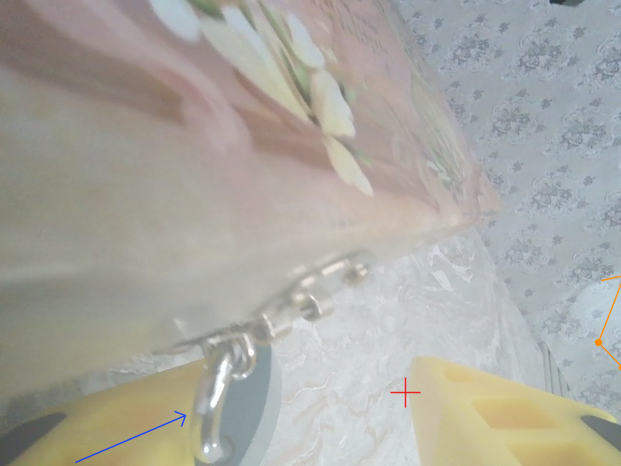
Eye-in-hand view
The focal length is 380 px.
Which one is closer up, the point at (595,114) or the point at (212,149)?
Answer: the point at (212,149)
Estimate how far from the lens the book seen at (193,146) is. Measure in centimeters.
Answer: 5.2 centimetres
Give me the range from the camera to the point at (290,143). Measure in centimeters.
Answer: 6.7 centimetres
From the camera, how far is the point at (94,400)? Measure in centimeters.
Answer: 6.9 centimetres
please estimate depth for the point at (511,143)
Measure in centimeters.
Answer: 50.2 centimetres
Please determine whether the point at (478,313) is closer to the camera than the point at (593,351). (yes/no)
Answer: yes
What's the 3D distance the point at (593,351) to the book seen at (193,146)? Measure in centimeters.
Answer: 62.8 centimetres
